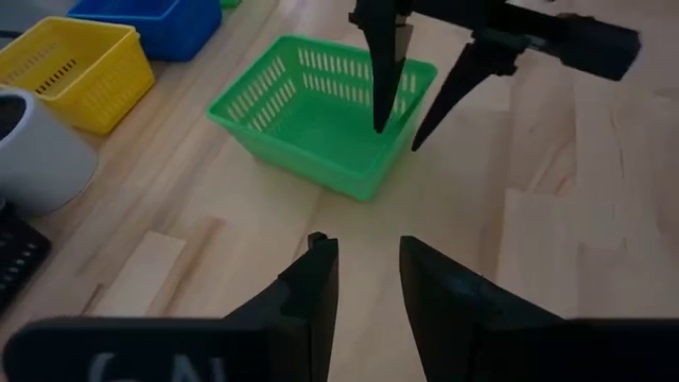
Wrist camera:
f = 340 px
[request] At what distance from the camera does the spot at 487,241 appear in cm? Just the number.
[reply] 24.5
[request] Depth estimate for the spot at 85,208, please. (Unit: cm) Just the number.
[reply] 31.7
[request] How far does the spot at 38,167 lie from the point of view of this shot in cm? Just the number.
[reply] 29.3
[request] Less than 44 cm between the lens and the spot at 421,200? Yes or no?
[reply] yes
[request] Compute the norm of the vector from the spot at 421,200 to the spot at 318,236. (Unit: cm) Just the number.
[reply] 8.6
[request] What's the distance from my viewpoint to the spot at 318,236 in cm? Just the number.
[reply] 26.2
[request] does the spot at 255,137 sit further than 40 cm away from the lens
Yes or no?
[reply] no
